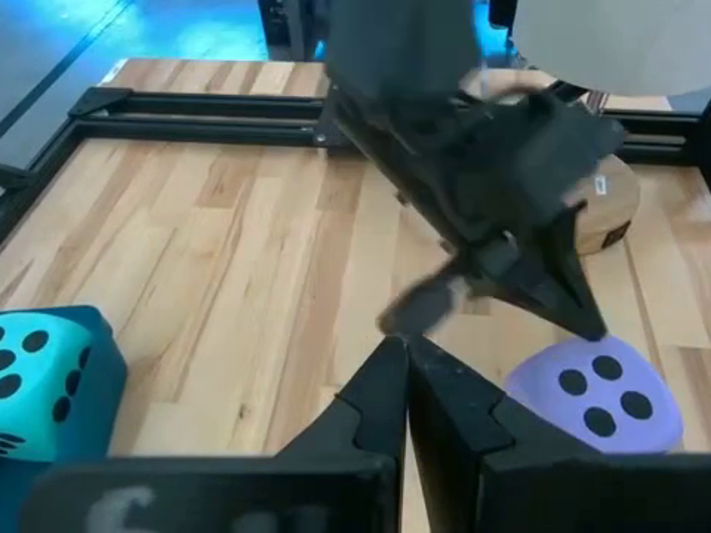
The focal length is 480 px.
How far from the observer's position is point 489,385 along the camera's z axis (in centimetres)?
7.9

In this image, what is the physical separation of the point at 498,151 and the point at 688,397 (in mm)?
269

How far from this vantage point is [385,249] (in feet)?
1.515

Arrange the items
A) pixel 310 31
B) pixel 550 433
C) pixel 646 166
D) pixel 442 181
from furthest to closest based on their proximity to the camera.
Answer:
pixel 310 31 > pixel 646 166 > pixel 442 181 > pixel 550 433

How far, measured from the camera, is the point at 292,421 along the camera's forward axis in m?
0.361

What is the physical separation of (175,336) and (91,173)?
0.877ft

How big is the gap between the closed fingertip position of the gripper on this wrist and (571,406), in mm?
209

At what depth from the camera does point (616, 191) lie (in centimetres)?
44.7

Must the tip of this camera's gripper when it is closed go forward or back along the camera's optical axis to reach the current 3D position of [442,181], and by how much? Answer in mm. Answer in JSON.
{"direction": "forward", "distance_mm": 144}

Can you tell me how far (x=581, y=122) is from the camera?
0.719 ft

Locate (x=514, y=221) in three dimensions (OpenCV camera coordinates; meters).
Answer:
(0.082, -0.023, 0.245)

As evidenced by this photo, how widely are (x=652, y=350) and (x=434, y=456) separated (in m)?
0.375

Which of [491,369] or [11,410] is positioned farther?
[491,369]

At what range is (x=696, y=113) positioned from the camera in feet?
1.744

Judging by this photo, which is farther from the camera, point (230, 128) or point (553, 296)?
point (230, 128)

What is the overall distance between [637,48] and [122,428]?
17.43 inches

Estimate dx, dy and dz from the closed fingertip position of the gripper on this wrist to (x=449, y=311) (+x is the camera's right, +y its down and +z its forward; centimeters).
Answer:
(3.5, 0.3, 13.4)

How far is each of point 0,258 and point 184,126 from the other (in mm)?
239

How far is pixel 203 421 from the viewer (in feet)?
1.198

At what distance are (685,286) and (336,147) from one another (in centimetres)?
36.6

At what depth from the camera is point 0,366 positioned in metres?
0.310

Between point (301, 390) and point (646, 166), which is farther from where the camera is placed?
point (646, 166)

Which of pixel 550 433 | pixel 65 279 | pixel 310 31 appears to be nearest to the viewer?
pixel 550 433

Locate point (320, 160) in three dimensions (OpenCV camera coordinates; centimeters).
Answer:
(-4.0, -12.1, 55.1)

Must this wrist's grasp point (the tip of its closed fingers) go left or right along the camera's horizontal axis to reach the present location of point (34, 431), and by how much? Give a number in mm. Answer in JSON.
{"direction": "left", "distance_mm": 214}

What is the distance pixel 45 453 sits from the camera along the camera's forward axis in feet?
1.061

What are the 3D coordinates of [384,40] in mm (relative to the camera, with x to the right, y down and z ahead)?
(11, -88, 188)
